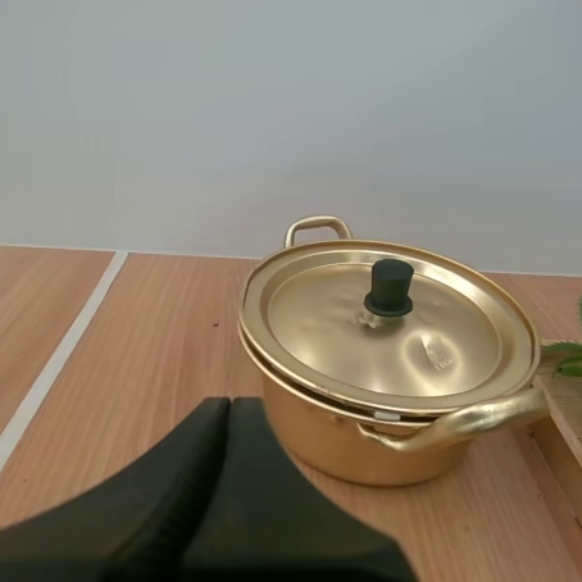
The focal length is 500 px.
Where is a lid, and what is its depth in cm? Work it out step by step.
Position in the image: (387, 327)
Endpoints: (248, 278), (528, 379)
Span in pixels = sqrt((528 - 248)^2 + (379 - 278)^2) = 298 px
Real span ≈ 16.4 cm
Depth = focal length * real span / span in pixels = 500 * 16.4 / 298 = 27.5 cm
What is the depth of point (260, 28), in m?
0.390
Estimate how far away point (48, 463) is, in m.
0.273
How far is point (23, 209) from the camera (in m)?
0.471
